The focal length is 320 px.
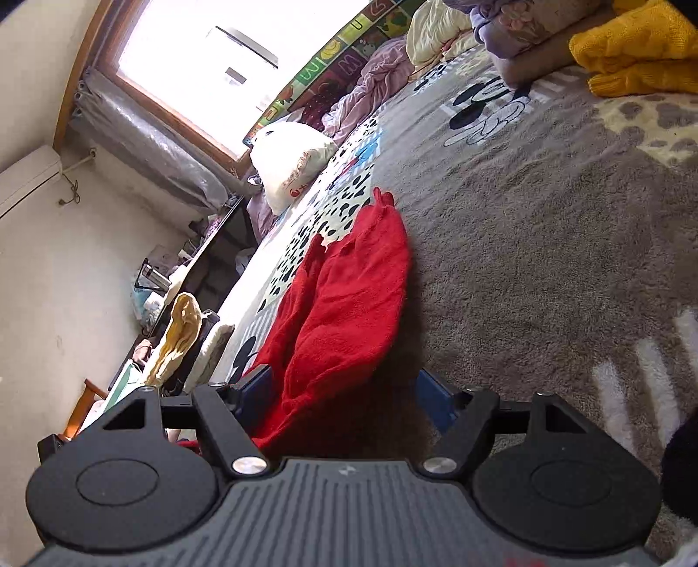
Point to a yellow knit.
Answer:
[641, 49]

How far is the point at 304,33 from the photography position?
1.348m

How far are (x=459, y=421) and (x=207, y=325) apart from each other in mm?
683

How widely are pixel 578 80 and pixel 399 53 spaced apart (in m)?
1.106

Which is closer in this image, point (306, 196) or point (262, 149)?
point (306, 196)

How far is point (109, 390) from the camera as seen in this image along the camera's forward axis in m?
1.370

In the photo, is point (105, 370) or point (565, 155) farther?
point (105, 370)

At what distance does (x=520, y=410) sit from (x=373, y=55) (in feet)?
5.327

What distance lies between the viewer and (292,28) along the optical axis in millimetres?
1328

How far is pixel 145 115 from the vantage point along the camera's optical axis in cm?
159.7

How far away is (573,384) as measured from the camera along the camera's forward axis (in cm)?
11.5

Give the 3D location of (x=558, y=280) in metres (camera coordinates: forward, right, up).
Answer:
(0.149, 0.115, 0.008)

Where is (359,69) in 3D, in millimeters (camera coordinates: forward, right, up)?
(1391, 70, 1169)

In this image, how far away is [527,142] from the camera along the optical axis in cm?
24.0

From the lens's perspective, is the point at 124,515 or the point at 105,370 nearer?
the point at 124,515

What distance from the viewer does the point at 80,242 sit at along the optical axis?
1.614 m

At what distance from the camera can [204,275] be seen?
7.373 feet

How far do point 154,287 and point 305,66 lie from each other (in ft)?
4.882
